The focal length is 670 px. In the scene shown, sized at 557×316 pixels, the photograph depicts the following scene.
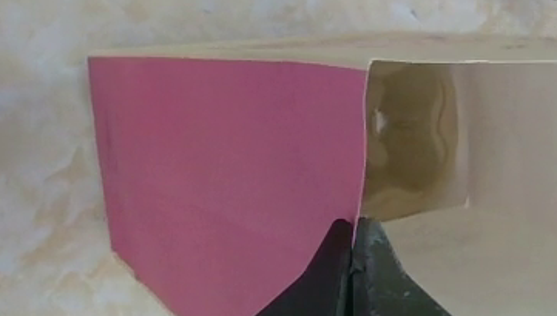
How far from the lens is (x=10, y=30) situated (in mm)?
400

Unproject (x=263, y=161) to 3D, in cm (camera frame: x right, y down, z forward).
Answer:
(-0.3, 0.1, 17.1)

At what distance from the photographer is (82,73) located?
40.8 centimetres

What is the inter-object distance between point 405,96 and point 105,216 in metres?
0.192

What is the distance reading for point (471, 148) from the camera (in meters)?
0.392

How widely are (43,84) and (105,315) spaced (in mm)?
137

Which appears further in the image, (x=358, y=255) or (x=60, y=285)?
(x=60, y=285)

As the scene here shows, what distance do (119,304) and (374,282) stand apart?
0.312 metres

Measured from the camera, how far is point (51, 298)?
1.247ft

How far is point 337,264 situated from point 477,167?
296mm

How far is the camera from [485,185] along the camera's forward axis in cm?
37.9

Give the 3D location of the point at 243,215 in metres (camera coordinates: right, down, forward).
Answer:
(-0.009, 0.016, 0.189)

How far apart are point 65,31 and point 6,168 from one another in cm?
8.7

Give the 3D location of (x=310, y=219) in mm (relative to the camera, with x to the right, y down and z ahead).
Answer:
(8, 14, 154)

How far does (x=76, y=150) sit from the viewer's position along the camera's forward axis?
39.9 centimetres

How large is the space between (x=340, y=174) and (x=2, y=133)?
30.0 cm

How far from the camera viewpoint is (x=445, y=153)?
405 mm

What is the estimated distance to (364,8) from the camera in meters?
0.479

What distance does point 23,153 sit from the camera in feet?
1.278

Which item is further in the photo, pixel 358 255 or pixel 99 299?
pixel 99 299
